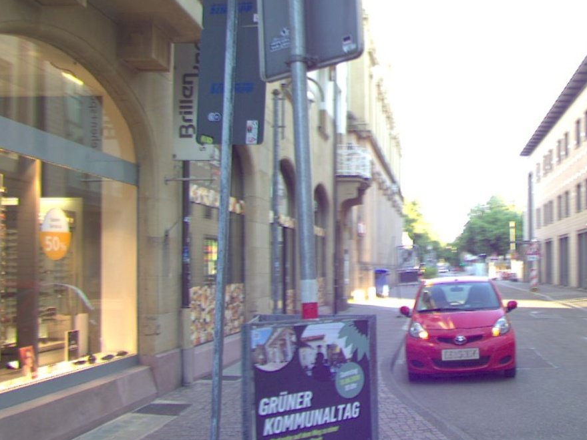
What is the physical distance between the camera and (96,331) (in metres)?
8.26

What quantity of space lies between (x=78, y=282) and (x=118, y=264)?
77 centimetres

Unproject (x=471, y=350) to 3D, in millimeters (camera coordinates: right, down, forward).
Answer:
(2415, 1698, 8667)

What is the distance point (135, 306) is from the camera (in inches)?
311

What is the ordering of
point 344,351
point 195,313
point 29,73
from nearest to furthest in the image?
point 29,73 → point 195,313 → point 344,351

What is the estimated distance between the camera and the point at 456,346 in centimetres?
871

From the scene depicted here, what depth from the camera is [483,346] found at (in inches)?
343

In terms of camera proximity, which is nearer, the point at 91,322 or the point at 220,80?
the point at 220,80

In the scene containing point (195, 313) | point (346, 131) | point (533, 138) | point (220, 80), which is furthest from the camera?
point (533, 138)

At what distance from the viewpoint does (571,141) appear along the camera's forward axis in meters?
38.7

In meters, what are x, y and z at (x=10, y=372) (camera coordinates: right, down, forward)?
(-2.41, 1.29, 6.21)

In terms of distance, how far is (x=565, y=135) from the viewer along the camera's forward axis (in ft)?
133

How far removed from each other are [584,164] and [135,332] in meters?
32.7

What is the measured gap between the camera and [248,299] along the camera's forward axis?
1195 centimetres

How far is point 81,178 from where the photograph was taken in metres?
8.41

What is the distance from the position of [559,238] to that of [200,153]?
3913cm

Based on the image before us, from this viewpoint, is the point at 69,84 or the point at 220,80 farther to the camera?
the point at 69,84

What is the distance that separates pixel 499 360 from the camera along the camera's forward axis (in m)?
8.68

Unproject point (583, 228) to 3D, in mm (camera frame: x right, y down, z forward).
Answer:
(16382, 425, 35530)

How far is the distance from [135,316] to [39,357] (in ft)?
4.79

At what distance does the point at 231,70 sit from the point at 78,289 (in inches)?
218

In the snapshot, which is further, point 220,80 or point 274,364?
point 274,364

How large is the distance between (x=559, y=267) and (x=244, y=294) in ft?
117
